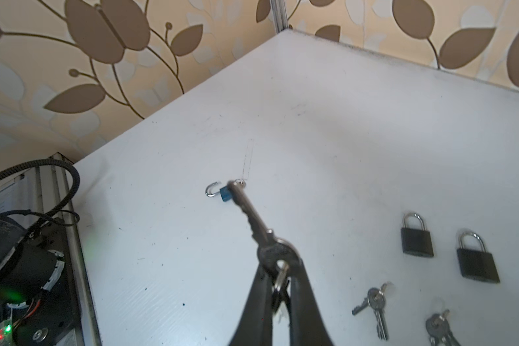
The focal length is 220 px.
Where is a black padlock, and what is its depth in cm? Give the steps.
Position in the image: (476, 261)
Edges: (459, 264), (491, 254)
Size in pixels = sqrt((491 - 459)^2 + (264 - 254)^2) = 34 px
True size: about 3.7 cm
Distance from the camera = focal length * true size / size in pixels = 220 * 3.7 / 34 = 23.9 cm
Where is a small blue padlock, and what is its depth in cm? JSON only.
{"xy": [225, 193], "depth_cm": 36.4}
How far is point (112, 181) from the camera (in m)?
0.441
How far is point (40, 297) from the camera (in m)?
0.299
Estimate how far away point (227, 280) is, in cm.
29.0
